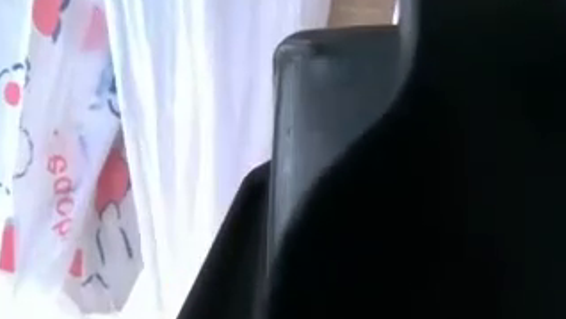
1. How far does the camera sit from pixel (283, 22)? Use millimetres. No need to be exact.
247
2. Quick one: depth of pixel (253, 93)? Use millimetres. No need to be exact.
237
3. Next: pixel (32, 275) or pixel (157, 100), which is closer to the camera?
pixel (157, 100)
4. Determine whether pixel (125, 29) is positioned at a distance of less than 310 millimeters from the camera.
yep
5. Quick check: how far is pixel (32, 275) from pixel (157, 100)? Use millimetres. No need to be exact.
180
6. Tell me how far into the scene pixel (97, 15) sits, measured from the camera. Use millimetres. No need to be exact.
346
7. How much distance separates the camera from pixel (239, 43)? Use millimetres. No need to be exact.
231
